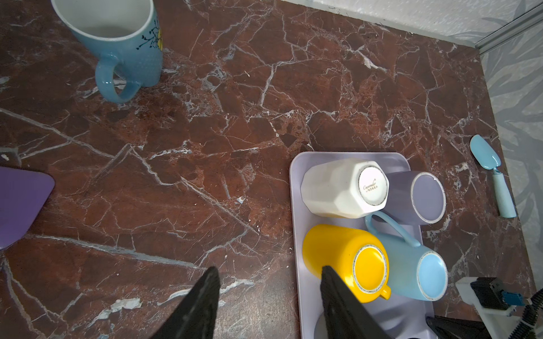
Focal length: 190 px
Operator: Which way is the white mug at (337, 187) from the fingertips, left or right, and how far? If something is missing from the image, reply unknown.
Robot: right by 87 millimetres
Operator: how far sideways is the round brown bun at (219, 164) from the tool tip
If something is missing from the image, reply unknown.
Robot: unknown
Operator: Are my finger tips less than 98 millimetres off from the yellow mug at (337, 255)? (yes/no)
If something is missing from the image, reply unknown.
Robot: no
